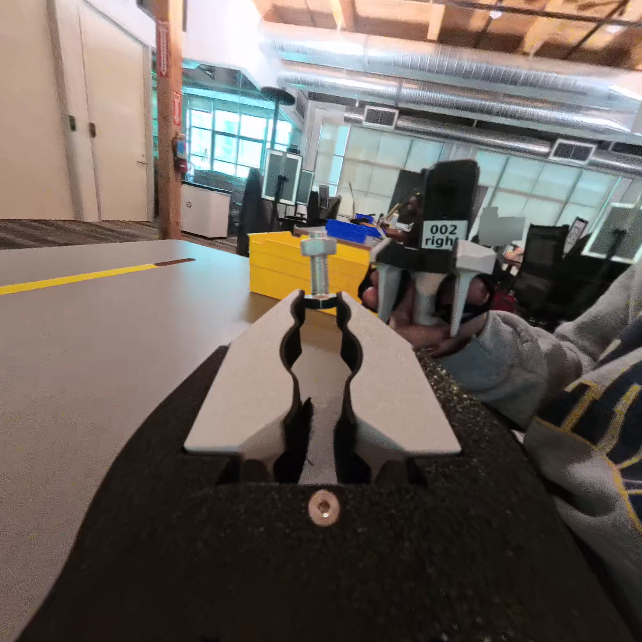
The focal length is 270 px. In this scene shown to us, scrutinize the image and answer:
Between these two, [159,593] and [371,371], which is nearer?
[159,593]

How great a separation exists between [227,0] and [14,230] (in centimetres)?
391.5

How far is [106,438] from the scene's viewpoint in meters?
0.179

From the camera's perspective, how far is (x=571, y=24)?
311.6 cm

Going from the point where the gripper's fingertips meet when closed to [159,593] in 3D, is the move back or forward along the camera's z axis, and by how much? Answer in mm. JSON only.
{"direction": "back", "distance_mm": 112}

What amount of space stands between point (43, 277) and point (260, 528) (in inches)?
20.18

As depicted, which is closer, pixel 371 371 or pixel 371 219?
pixel 371 371

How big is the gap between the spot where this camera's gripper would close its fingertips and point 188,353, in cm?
20.0

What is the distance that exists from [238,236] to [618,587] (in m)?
2.322

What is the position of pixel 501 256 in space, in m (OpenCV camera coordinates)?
(2.408, -0.861, 3.602)

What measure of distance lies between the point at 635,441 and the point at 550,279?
2472mm

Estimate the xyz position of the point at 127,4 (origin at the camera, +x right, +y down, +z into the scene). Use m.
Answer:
(-2.417, -3.951, 3.366)

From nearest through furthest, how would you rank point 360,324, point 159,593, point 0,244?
point 159,593
point 360,324
point 0,244

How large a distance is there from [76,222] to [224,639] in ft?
15.803

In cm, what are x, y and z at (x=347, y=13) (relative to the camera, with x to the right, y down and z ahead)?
(35.2, -412.0, 360.9)

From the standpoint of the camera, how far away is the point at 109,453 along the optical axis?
0.170 m

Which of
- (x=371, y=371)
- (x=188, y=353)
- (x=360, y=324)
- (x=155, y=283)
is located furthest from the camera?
(x=155, y=283)

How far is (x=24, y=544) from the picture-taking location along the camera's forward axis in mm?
123

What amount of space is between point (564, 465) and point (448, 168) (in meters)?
0.265

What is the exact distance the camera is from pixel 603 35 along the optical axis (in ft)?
10.406

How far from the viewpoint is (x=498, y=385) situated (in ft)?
0.917

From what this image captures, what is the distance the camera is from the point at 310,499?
5.1 cm

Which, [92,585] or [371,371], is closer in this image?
[92,585]

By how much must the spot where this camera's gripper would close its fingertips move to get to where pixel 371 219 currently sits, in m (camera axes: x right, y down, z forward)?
(0.588, -1.164, 2.977)

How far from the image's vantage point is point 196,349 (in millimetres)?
295

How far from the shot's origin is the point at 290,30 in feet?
12.329

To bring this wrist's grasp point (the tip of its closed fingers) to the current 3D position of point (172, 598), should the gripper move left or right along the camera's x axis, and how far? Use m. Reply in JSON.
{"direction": "left", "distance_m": 0.022}
